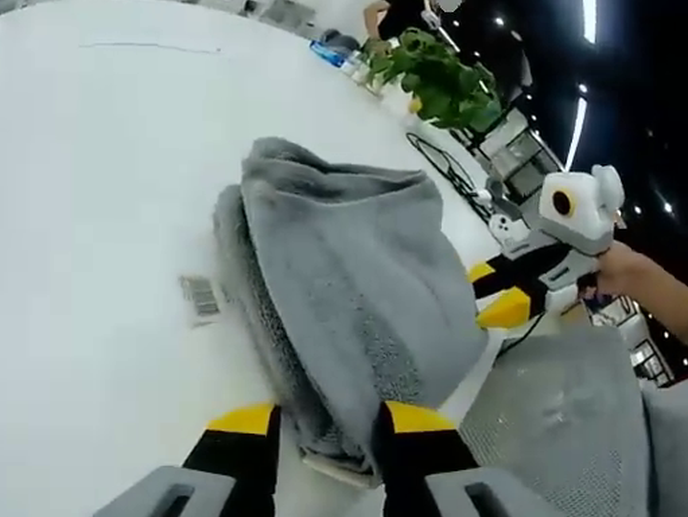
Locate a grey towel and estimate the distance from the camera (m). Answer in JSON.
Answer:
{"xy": [352, 284], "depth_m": 0.138}

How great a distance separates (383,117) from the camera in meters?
0.627

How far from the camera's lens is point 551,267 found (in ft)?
0.740

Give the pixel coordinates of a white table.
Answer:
(69, 191)

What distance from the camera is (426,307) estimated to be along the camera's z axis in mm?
151

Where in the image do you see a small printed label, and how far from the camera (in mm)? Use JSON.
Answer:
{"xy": [201, 296], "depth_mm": 132}

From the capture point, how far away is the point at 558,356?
0.865 feet

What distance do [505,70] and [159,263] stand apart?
2270 millimetres

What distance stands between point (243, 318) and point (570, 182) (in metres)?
0.281

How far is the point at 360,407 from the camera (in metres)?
0.104

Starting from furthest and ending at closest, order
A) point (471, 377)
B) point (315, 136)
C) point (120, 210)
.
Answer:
1. point (315, 136)
2. point (471, 377)
3. point (120, 210)

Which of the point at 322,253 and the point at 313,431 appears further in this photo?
the point at 322,253

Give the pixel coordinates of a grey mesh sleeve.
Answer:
(567, 461)

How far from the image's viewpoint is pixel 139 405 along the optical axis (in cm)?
8.4

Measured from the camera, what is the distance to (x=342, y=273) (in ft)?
0.456

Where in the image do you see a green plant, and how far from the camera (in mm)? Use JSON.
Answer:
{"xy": [439, 78], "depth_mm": 592}

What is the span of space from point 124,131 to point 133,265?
0.125m

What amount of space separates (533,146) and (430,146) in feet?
20.513

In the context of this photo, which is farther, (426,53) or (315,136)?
(426,53)

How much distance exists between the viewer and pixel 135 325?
4.02 inches

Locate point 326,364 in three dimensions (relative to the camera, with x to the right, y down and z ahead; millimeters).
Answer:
(-7, 44, 112)

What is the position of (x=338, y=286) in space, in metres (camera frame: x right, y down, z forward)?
(-0.003, 0.013, 0.135)
